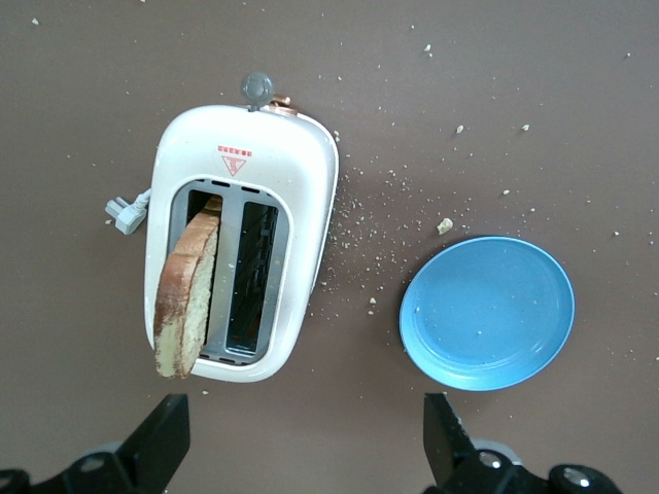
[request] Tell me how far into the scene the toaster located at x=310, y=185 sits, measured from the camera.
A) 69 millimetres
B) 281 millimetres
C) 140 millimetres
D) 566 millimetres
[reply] B) 281 millimetres
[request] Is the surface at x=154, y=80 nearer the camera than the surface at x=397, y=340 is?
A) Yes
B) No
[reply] A) Yes
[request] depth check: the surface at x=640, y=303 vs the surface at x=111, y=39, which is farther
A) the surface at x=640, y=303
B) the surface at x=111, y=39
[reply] A) the surface at x=640, y=303
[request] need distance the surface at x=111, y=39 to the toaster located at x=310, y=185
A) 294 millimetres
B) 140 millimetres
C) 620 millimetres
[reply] A) 294 millimetres
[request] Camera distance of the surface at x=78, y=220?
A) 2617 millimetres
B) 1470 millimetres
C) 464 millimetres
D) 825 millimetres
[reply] C) 464 millimetres
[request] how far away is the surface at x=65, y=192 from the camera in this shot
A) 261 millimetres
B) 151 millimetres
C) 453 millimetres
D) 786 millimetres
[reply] C) 453 millimetres
